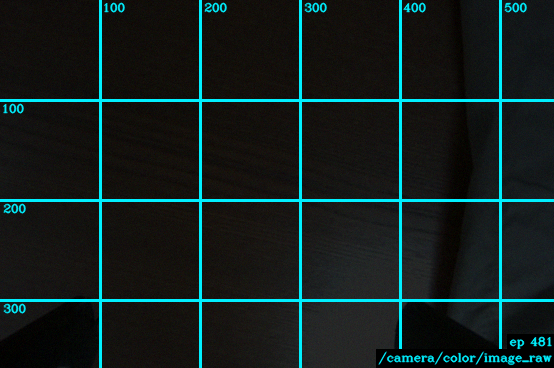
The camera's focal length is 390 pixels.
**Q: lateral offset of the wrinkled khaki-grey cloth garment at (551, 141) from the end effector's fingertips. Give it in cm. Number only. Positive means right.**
+17.2

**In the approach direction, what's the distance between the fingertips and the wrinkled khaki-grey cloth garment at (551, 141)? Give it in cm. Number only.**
13.7

